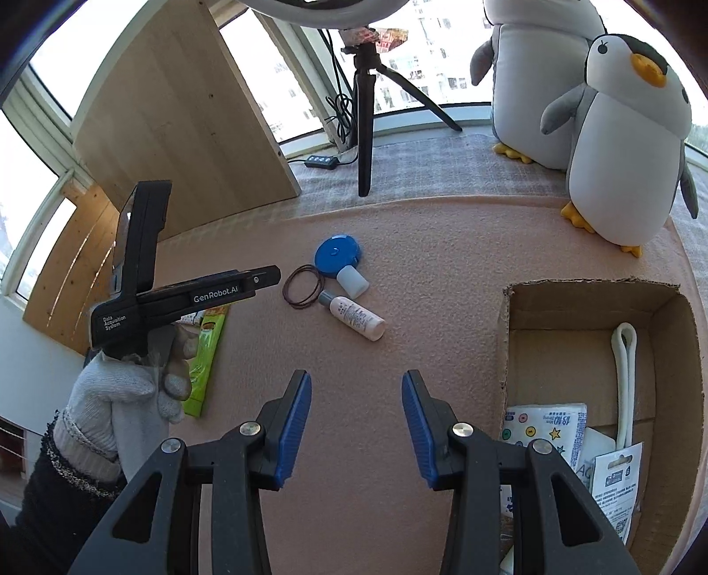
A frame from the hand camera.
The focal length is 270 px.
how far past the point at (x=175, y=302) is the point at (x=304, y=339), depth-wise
Roughly 117 millimetres farther from the camera.
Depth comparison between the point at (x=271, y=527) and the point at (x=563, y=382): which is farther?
I'd go with the point at (x=271, y=527).
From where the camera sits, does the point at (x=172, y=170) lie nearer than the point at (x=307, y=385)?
no
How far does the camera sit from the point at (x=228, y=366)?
The depth is 289 millimetres.
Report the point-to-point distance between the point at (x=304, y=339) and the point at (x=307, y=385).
About 159 millimetres, straight-line.
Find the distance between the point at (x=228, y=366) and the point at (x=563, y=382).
About 333 millimetres apart.
